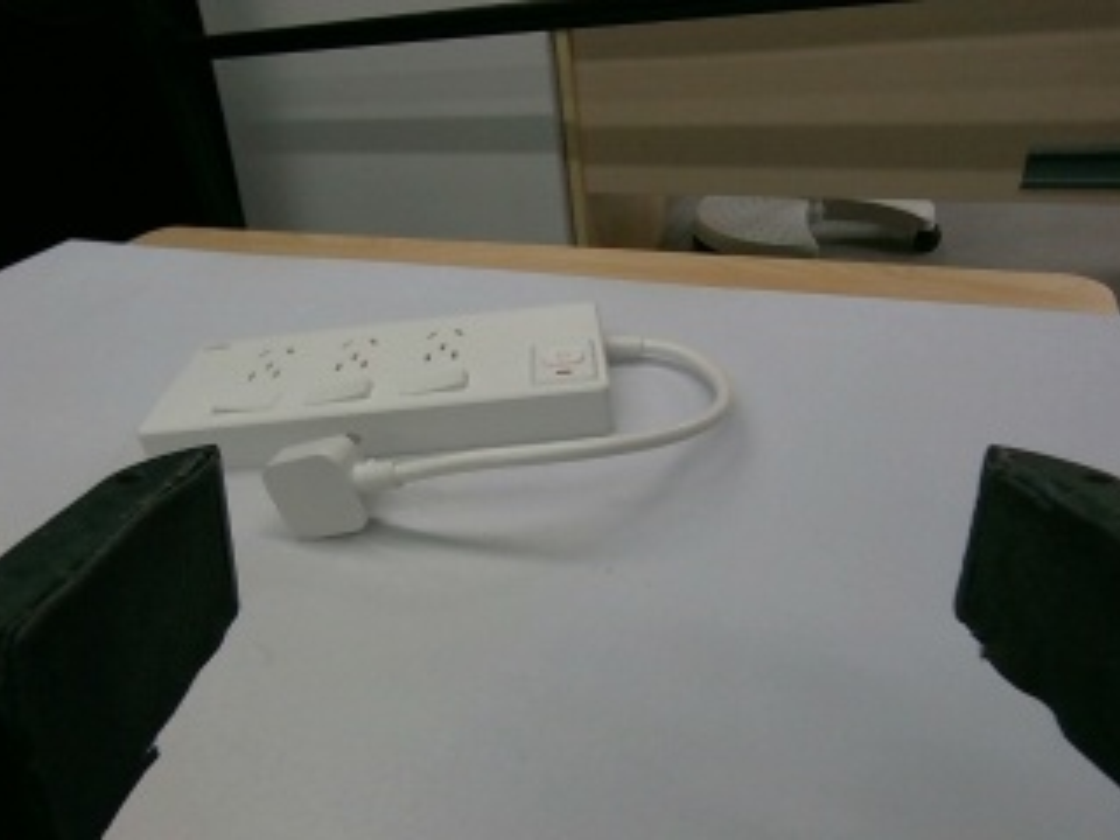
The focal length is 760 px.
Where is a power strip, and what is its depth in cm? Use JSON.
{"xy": [470, 379], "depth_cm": 34.0}
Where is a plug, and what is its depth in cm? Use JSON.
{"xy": [316, 495], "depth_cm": 28.6}
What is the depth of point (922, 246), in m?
1.93
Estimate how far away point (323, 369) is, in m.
0.37
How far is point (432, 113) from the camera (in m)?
1.65
